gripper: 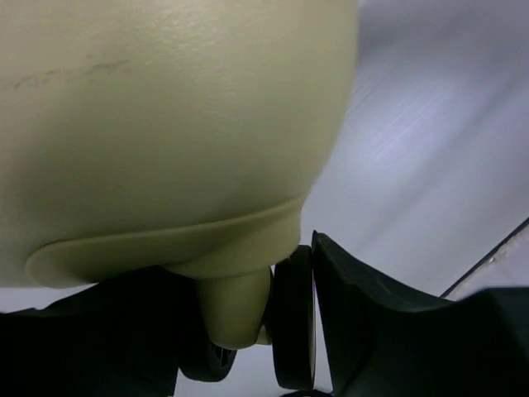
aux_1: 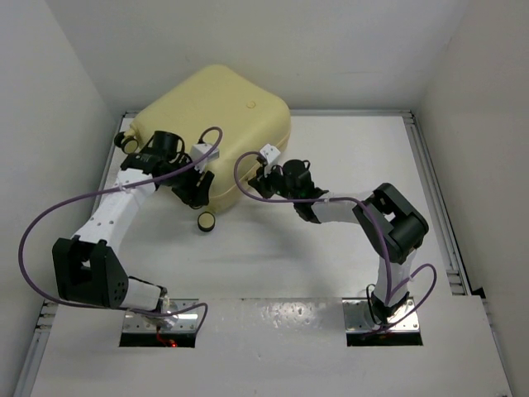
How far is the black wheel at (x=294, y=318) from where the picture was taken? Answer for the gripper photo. It's about 10.8 cm away.
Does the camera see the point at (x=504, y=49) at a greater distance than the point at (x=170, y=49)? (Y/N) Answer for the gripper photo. Y
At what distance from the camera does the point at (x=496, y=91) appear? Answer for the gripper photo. Roughly 29.5 cm.
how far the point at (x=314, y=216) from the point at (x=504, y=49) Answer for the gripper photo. My estimate is 22.9 cm.
